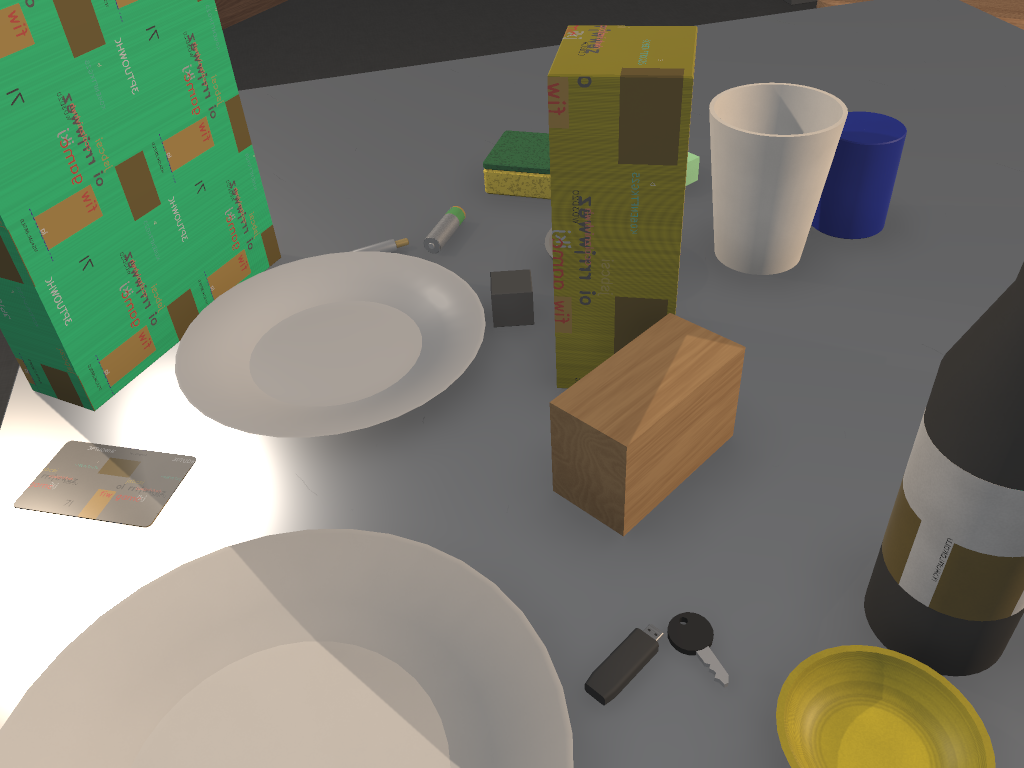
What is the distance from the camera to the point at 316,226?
714 mm

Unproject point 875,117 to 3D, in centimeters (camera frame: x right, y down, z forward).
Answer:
(26.2, -19.2, 63.7)

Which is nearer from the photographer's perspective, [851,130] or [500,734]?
[500,734]

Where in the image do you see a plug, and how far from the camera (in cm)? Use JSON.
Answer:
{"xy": [623, 664], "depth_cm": 38.5}

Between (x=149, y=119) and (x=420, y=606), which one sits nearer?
(x=420, y=606)

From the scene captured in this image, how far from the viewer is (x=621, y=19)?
3.21 metres

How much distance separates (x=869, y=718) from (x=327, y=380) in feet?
1.16

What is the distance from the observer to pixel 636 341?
1.542 ft

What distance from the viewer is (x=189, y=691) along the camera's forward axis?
39.1cm

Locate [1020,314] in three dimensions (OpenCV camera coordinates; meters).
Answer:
(0.166, -0.023, 0.289)

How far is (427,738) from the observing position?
0.37 metres

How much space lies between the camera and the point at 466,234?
0.69 metres

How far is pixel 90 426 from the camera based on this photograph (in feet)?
1.77

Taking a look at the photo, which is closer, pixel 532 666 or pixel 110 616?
pixel 532 666

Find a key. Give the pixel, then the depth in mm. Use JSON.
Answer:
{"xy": [696, 642], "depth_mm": 396}

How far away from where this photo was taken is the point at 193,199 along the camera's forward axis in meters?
0.58

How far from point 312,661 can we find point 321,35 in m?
3.25

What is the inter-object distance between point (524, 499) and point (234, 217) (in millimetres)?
307

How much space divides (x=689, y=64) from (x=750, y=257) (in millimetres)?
225
